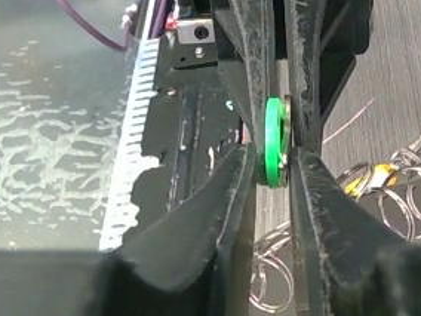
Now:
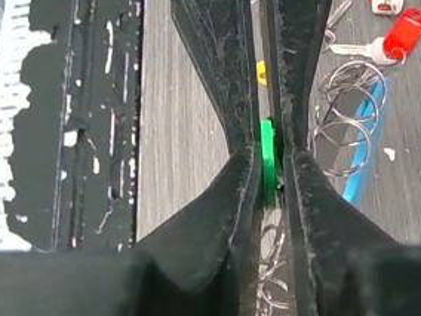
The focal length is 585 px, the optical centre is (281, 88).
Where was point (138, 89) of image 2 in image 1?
hidden
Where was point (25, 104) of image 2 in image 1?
[134, 223]
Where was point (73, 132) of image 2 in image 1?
hidden
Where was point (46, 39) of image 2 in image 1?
[155, 163]
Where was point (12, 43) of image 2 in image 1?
[126, 167]
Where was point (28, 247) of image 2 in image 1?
out of view
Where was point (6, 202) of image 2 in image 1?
hidden
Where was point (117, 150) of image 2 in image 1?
hidden
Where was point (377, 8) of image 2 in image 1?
out of view
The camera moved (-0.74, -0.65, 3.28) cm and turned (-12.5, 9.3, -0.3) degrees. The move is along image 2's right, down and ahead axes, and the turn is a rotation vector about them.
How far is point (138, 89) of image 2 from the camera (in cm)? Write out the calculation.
In image 1: hidden, so can't triangulate
Estimated depth ≈ 47.7 cm
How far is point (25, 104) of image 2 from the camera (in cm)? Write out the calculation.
In image 1: (134, 223)
Lens distortion: small
With the camera's turn undone = (134, 223) rotated by (12.5, -9.3, 0.3) degrees = (33, 96)
Shift in x = 33 - 25 = 8 px, too small to triangulate
Estimated depth ≈ 48.0 cm
